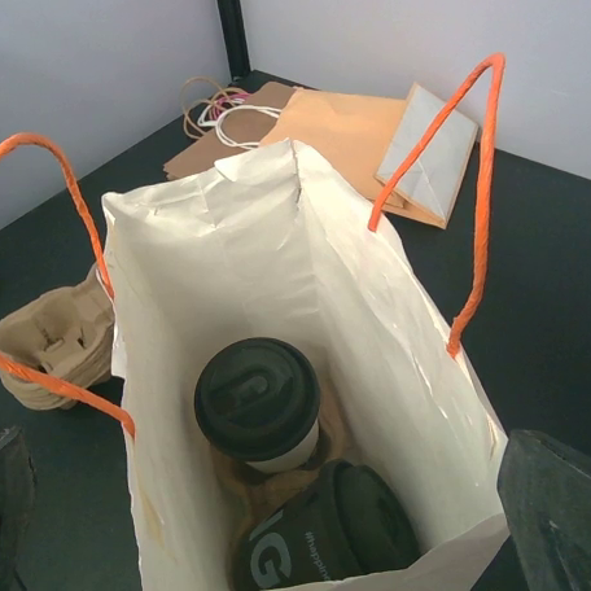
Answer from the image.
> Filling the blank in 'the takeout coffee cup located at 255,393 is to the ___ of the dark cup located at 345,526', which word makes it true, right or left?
Left.
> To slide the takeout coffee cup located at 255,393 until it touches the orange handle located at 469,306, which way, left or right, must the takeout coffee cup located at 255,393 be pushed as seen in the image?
Right.
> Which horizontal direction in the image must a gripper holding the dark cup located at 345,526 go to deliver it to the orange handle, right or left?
Right.
